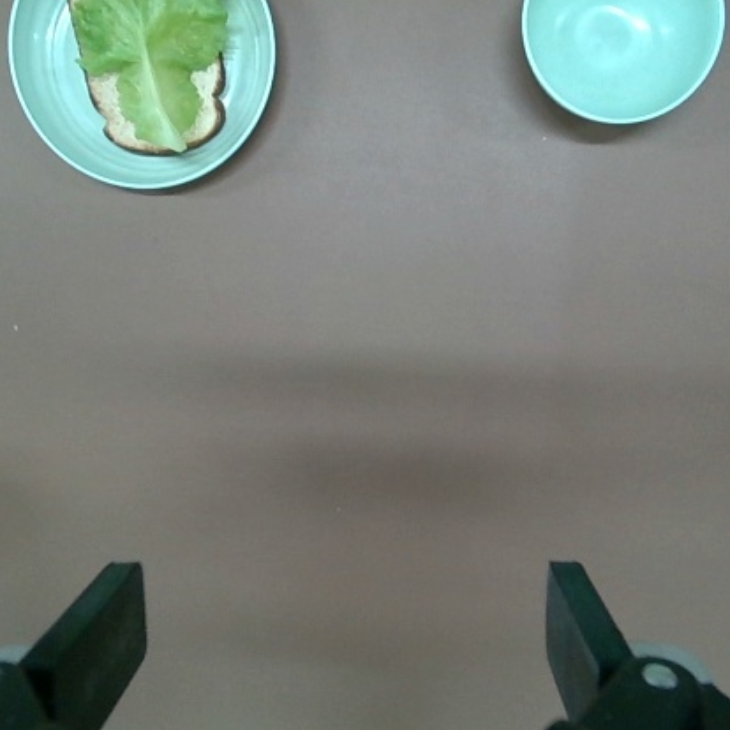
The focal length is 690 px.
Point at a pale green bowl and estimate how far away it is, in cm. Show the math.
Position in the image: (625, 2)
Opposite edges: (522, 19), (723, 19)
Size in pixels = 723 − 522 = 201 px
Real size ≈ 13.3 cm
Depth = focal length × real size ÷ size in pixels = 690 × 13.3 ÷ 201 = 45.7 cm
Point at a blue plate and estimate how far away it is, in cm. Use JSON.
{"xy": [50, 81], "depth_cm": 51.4}
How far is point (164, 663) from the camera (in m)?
0.58
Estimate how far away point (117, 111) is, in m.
0.50
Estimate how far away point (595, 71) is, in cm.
49.7
